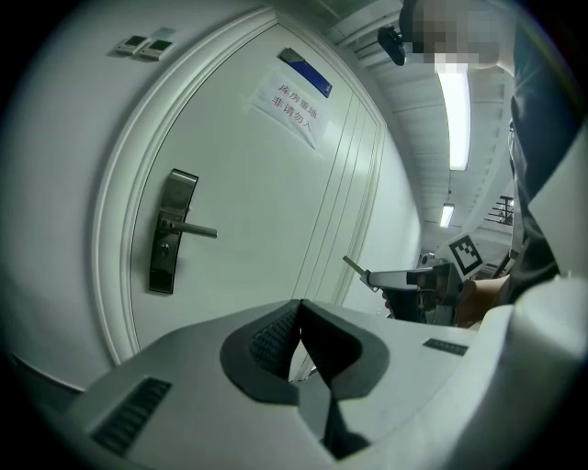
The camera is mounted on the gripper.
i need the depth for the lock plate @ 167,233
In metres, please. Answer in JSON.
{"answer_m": 0.278}
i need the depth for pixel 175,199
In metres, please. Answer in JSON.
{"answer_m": 0.279}
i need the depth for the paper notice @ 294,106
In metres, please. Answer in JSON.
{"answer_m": 0.423}
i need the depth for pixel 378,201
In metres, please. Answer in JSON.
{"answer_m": 0.946}
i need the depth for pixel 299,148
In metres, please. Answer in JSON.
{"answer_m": 0.474}
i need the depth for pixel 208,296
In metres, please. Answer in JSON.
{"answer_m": 0.369}
